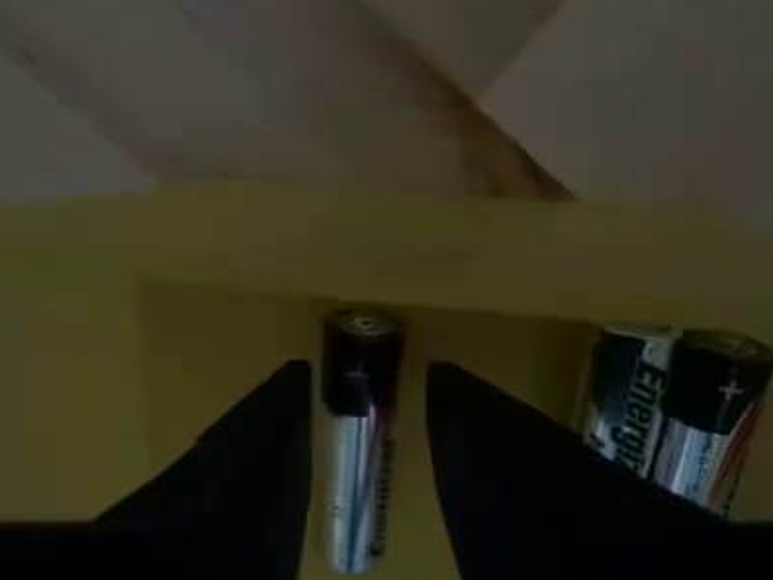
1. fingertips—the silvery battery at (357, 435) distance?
0.4 in.
